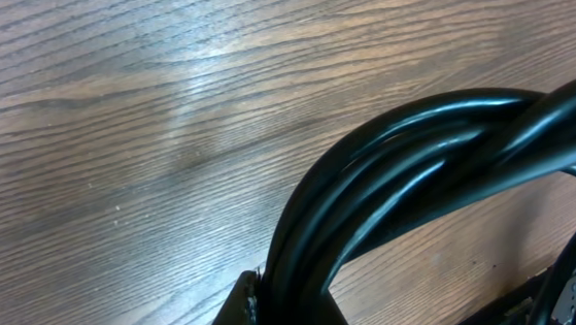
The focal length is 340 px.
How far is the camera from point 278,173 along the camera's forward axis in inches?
10.42

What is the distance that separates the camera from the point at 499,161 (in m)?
0.074

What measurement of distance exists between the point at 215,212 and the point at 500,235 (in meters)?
0.334

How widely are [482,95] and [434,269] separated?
328 millimetres

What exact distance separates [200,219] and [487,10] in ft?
1.022

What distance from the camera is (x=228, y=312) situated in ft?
0.224

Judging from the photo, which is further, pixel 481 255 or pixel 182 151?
pixel 481 255

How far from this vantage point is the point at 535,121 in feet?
0.238

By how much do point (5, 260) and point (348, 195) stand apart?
0.782 ft

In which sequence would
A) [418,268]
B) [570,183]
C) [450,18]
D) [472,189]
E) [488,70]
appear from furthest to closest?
[570,183]
[418,268]
[488,70]
[450,18]
[472,189]

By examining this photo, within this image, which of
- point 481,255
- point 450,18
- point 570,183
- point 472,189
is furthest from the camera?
point 570,183

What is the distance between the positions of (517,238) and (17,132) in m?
0.497

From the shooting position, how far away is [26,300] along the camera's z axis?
21.7 cm

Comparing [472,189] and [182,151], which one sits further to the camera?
[182,151]

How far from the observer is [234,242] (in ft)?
0.866

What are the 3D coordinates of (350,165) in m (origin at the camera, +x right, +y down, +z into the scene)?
(0.015, 0.001, 0.082)

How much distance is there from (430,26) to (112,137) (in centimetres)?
26.5

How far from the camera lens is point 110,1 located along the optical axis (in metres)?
0.200

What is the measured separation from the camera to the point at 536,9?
1.077 ft

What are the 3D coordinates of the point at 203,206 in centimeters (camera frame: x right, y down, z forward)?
(-6.3, 3.3, 24.8)

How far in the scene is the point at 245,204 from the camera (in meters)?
0.260

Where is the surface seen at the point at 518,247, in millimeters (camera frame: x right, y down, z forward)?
(284, 104, 405)

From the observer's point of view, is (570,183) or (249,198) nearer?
(249,198)
